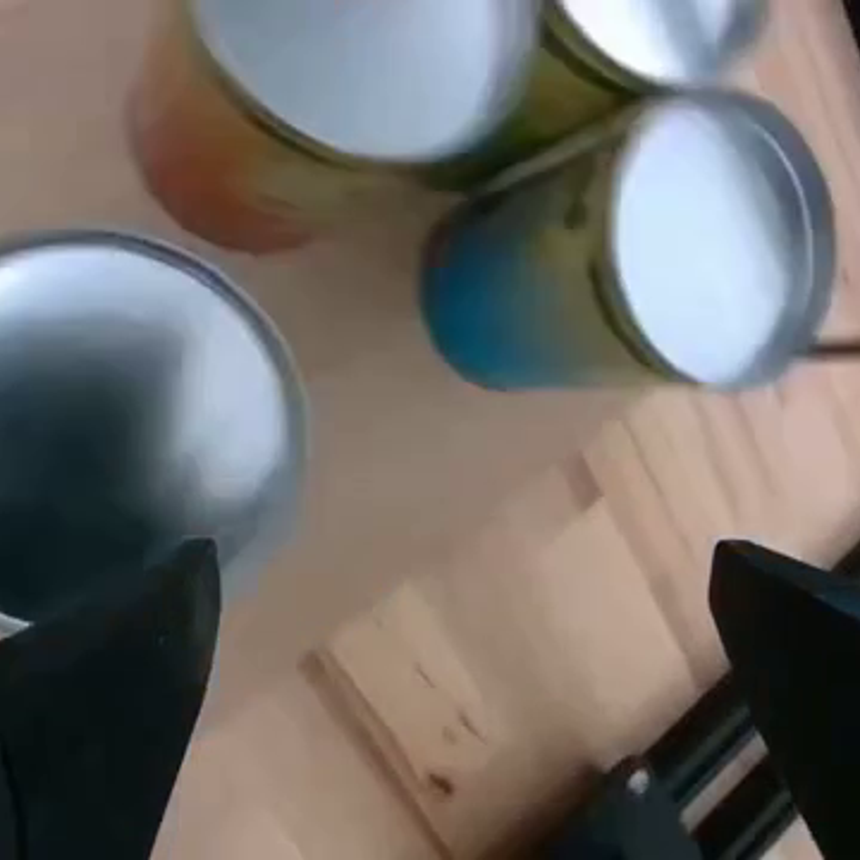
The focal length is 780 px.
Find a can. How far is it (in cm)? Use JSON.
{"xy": [631, 271], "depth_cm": 16.5}
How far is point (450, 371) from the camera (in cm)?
25.5
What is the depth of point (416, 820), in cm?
30.6
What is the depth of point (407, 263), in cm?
24.8
